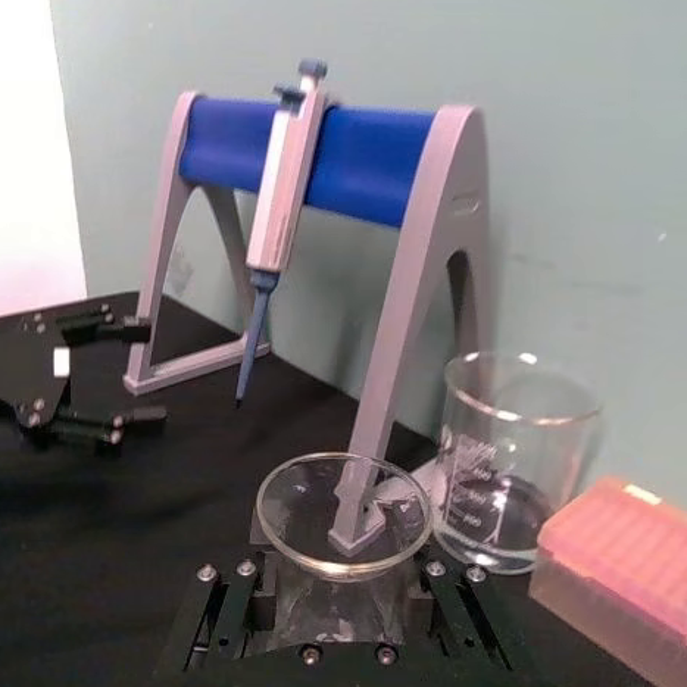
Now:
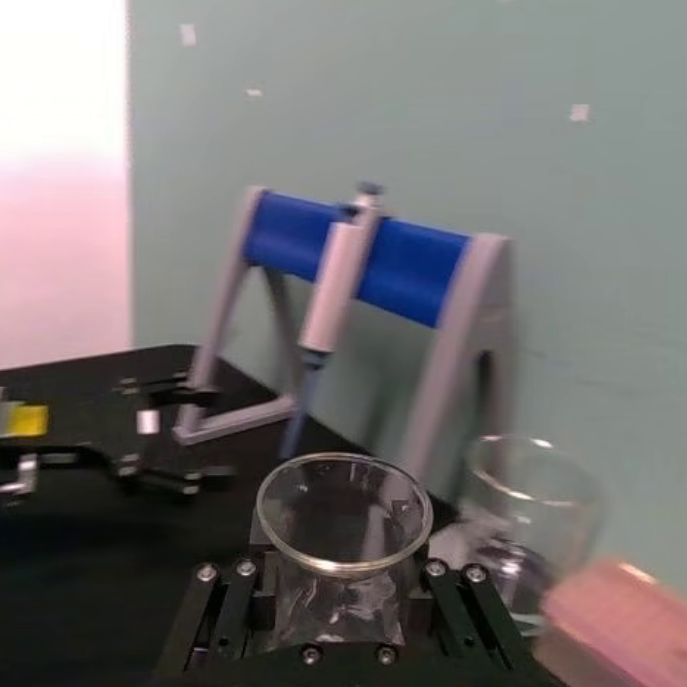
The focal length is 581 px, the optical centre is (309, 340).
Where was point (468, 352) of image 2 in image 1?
[439, 253]
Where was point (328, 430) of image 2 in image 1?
[293, 367]
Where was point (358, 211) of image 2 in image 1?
[300, 97]
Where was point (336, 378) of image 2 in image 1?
[296, 307]
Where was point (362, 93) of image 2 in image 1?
out of view
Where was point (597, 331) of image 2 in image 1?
[588, 223]
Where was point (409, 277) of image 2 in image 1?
[366, 172]
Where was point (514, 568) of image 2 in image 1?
[502, 500]
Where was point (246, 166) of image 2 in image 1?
[183, 80]
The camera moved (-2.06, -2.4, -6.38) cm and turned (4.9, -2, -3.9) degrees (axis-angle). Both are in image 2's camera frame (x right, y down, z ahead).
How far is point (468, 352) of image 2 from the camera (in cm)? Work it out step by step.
Same point in image 1: (439, 253)
Lens distortion: small
Without the rotation = (439, 253) rotated by (-4.9, 2, 3.9) degrees = (463, 312)
Disparity in y = 312 - 352 = -40 px
Pixels from centre = 312 - 340 = -28 px
Depth = (focal length · move down - pixels from centre · move ahead) / disparity = (581 · (-2.4) - (-28) · (-6.38)) / (-40) = (-1394.4 - 178.64) / (-40) = -1573.04 / (-40) = 39.3 cm
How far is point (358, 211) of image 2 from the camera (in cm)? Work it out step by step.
Same point in image 1: (300, 97)
Lens distortion: small
Without the rotation = (300, 97) rotated by (-4.9, 2, 3.9) degrees = (335, 154)
Disparity in y = 154 - 211 = -57 px
Pixels from centre = 154 - 340 = -186 px
Depth = (focal length · move down - pixels from centre · move ahead) / disparity = (581 · (-2.4) - (-186) · (-6.38)) / (-57) = (-1394.4 - 1186.68) / (-57) = -2581.08 / (-57) = 45.3 cm
